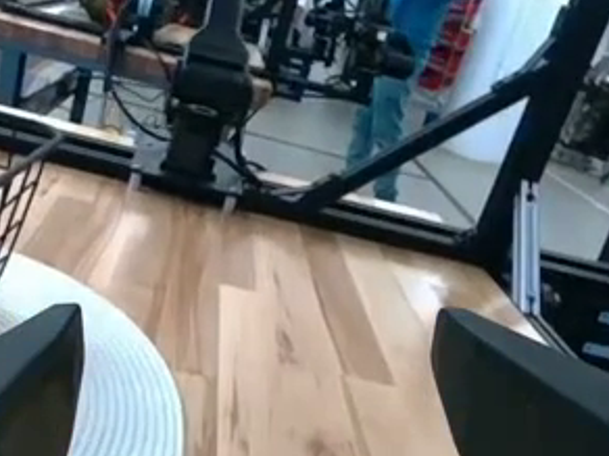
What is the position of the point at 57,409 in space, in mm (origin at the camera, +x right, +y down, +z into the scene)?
(-34, 25, 88)

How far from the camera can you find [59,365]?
0.288 feet

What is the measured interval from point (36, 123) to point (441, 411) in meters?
0.54

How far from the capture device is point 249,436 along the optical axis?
0.39 metres

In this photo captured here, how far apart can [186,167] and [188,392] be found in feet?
1.24

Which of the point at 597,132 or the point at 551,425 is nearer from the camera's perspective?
the point at 551,425

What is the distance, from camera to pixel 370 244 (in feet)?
2.52

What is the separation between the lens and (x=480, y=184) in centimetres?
400.0

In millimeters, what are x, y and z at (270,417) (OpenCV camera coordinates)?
(-23, 116, 414)

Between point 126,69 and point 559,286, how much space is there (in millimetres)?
1253

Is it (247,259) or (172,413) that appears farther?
(247,259)

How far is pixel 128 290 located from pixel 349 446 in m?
0.20

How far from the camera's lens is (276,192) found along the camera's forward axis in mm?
763

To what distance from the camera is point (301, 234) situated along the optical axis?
73.9cm

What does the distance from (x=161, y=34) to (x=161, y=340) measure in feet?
5.30

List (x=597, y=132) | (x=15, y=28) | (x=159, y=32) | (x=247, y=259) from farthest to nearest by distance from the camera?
(x=597, y=132), (x=159, y=32), (x=15, y=28), (x=247, y=259)

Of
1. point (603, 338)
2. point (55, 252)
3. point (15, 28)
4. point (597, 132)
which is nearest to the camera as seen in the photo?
point (55, 252)

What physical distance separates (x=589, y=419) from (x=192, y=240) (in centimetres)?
57.2

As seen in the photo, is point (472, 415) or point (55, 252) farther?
point (55, 252)

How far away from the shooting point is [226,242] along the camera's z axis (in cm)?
65.0

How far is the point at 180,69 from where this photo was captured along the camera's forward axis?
71.3 centimetres

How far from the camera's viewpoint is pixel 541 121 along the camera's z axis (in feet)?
2.48

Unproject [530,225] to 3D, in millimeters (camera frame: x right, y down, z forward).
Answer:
(238, -3, 765)
